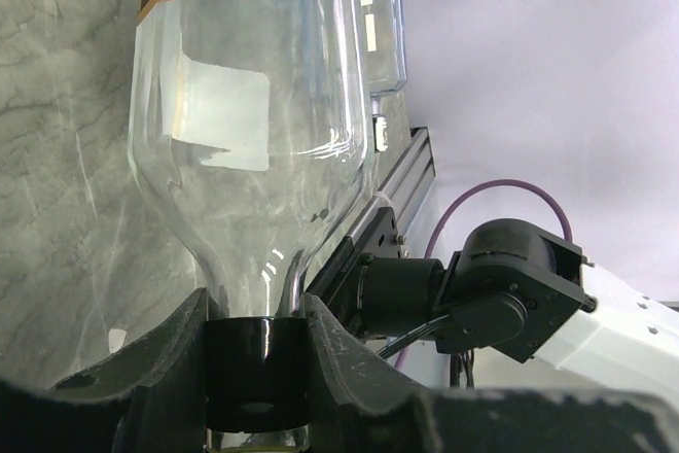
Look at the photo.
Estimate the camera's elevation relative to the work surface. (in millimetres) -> It's 152 mm up.
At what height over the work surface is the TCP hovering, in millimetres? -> The tips are 65 mm up.
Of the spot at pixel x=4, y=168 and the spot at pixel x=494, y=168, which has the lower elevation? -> It's the spot at pixel x=4, y=168.
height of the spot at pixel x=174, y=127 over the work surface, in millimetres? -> It's 60 mm up.
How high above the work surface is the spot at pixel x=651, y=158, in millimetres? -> It's 226 mm up.
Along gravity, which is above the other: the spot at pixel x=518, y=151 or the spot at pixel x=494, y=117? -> The spot at pixel x=518, y=151 is higher.
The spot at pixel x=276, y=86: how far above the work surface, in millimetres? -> Its height is 82 mm.
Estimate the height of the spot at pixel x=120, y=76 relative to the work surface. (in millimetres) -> It's 0 mm up.
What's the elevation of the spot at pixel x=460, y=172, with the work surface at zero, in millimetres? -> Its height is 33 mm.
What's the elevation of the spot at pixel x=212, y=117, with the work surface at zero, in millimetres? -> Its height is 69 mm.
